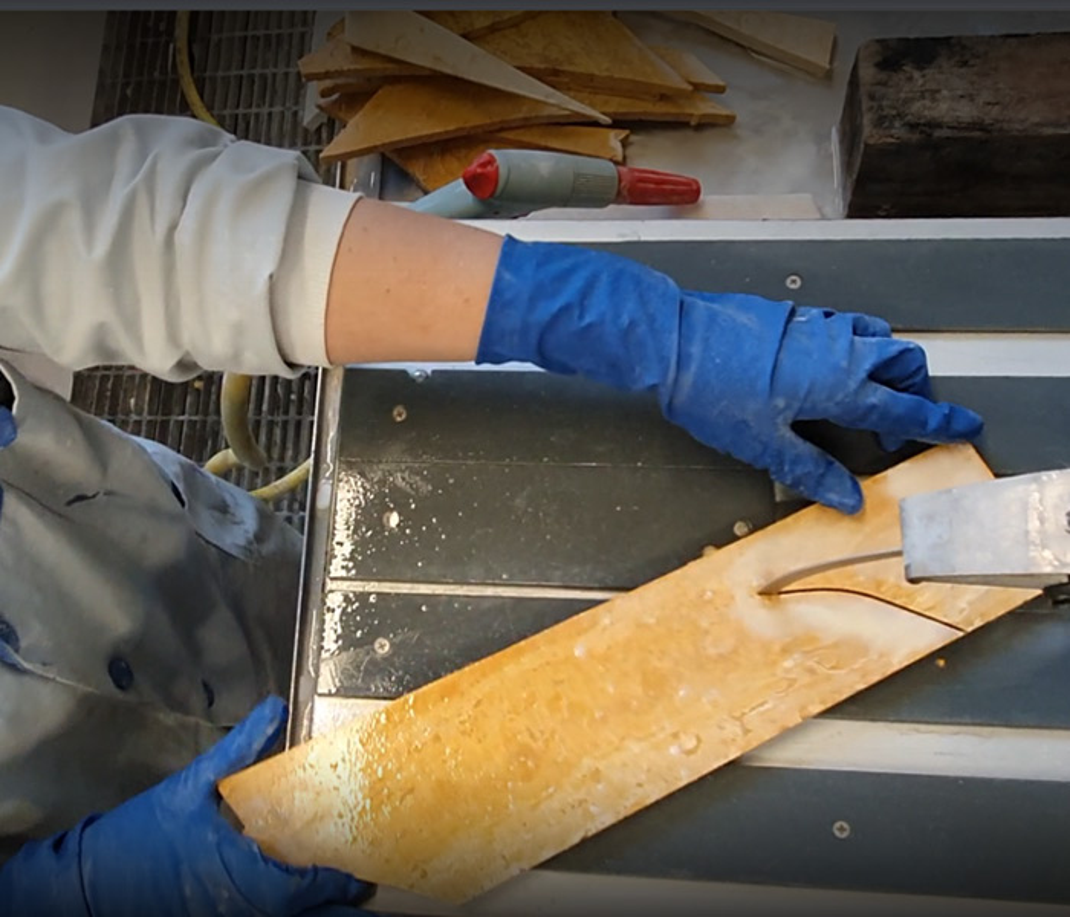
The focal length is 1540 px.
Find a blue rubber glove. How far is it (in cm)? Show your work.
Position in the image: (719, 361)
Edge pixels: (494, 292), (975, 434)
Apparent size = sqrt((975 - 494)^2 + (434 - 292)^2) = 502 px
Actual size ≈ 29.0 cm
Depth = focal length * actual size / apparent size = 1540 * 29.0 / 502 = 89.0 cm
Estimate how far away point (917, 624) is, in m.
0.874
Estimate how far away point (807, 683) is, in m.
0.872
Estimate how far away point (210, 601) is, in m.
1.061
